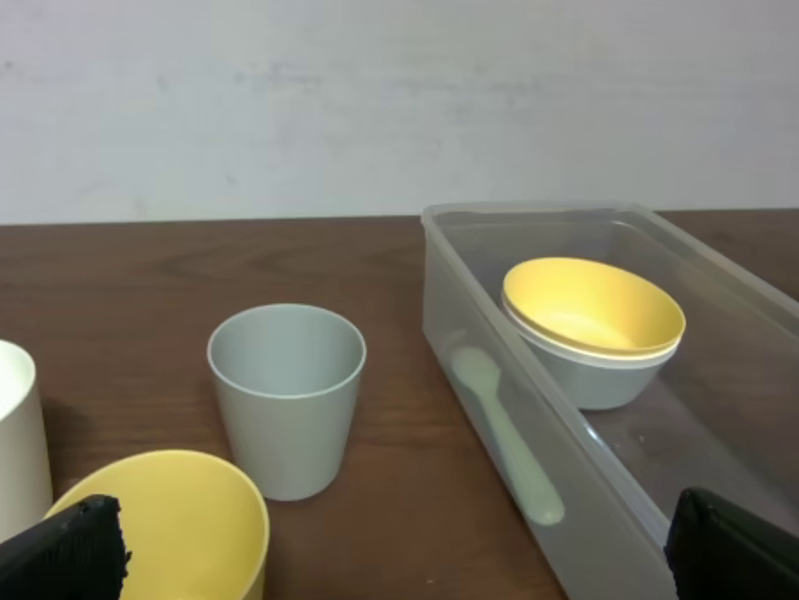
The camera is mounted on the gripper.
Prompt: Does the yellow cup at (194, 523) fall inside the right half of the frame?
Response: no

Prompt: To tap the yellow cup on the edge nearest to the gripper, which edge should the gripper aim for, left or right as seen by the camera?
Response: right

